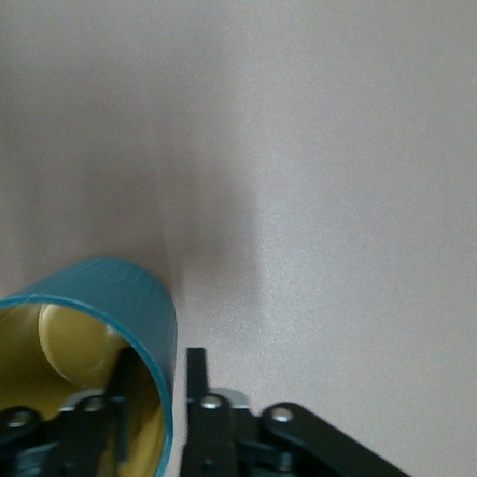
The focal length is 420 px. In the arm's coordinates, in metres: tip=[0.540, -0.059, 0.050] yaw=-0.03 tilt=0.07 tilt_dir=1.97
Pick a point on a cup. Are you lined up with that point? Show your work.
Cup: at (57, 375)
Going straight down, the gripper lands at: (161, 371)
Offset right in the image: about -0.058 m
Offset up in the image: about -0.022 m
Image right, in the arm's axes = (cos(yaw), sin(yaw)) = (cos(-0.03), sin(-0.03)) = (1.000, -0.030)
Image up, in the arm's axes = (-sin(yaw), cos(yaw)) = (0.030, 1.000)
Move = offset right * image right + offset up * image up = -0.058 * (1.000, -0.030) + (-0.022) * (0.030, 1.000) = (-0.059, -0.020) m
Goal = tip + move = (0.540, -0.059) + (-0.059, -0.020) = (0.481, -0.079) m
Distance to move = sqrt((-0.059)^2 + (-0.020)^2) = 0.062 m
Lined up (within 0.02 m)? 0.062 >= 0.02, so no
